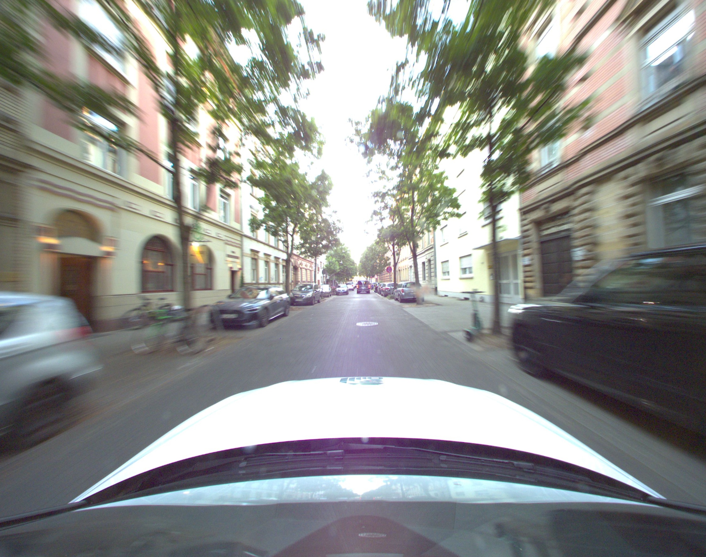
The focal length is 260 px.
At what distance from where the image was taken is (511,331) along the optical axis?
4469mm

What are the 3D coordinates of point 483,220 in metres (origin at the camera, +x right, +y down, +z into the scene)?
(7.05, -3.11, 14.79)

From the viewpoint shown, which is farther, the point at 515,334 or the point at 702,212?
the point at 702,212

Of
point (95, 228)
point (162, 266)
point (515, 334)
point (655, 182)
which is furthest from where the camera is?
point (162, 266)

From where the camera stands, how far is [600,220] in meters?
7.44

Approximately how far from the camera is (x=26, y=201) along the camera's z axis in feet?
20.9

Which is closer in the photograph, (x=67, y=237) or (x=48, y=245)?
(x=48, y=245)

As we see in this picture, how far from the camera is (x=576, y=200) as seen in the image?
835 cm

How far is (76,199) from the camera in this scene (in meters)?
7.57

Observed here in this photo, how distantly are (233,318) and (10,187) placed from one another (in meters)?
5.76

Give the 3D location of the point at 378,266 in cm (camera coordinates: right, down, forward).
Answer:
(402, -210, 5173)

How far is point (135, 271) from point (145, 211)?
2324mm

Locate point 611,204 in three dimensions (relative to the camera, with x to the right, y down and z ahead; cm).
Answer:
(682, -193, 710)

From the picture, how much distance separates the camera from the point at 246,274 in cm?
1862

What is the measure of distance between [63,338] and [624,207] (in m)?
11.0

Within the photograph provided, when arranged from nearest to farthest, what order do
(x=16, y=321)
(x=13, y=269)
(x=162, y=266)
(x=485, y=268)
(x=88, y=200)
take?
1. (x=16, y=321)
2. (x=13, y=269)
3. (x=88, y=200)
4. (x=162, y=266)
5. (x=485, y=268)

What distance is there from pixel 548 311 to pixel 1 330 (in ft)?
20.1

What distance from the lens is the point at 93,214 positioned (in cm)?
808

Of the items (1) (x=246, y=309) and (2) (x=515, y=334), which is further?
(1) (x=246, y=309)

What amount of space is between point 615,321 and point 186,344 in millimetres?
7765

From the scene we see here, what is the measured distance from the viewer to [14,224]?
604cm

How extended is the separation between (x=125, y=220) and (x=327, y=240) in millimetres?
20172

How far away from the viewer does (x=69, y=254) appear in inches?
337
